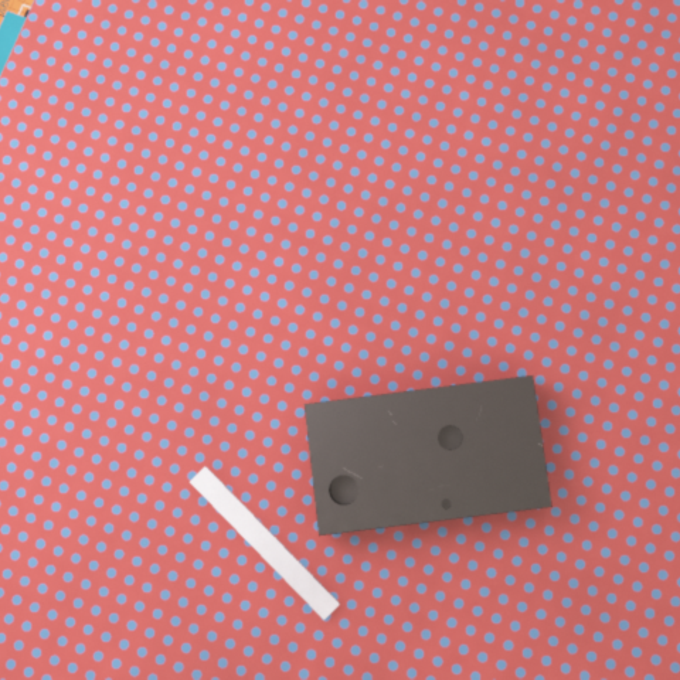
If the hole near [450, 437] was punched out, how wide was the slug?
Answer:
15 millimeters
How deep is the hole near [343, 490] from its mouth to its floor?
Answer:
9 millimeters
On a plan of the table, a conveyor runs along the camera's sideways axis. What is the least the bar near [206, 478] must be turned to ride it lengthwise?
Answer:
45 degrees
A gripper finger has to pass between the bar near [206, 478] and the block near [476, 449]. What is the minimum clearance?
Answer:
24 millimeters
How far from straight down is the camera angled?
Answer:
9 degrees
